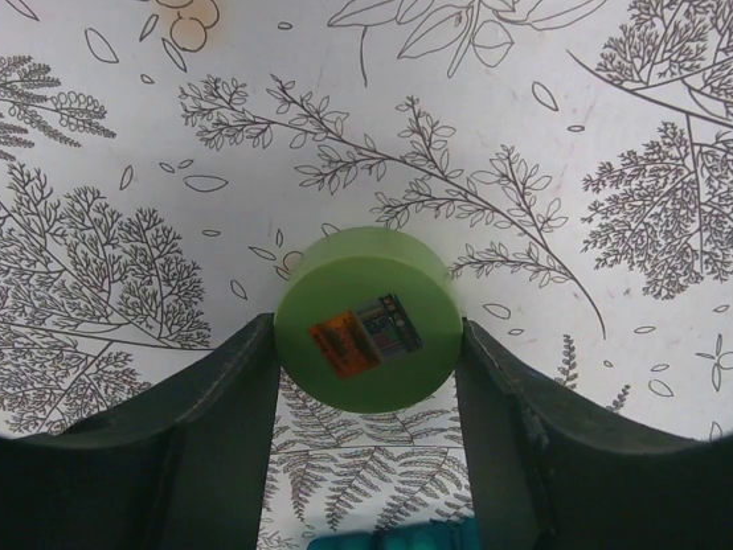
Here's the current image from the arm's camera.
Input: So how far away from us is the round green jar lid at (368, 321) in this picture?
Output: about 13 centimeters
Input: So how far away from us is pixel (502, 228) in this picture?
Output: about 14 centimeters
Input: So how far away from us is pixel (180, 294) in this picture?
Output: about 15 centimeters
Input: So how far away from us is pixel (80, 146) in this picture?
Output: about 13 centimeters
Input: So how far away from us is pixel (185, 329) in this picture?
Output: about 16 centimeters
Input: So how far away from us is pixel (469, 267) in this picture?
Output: about 14 centimeters
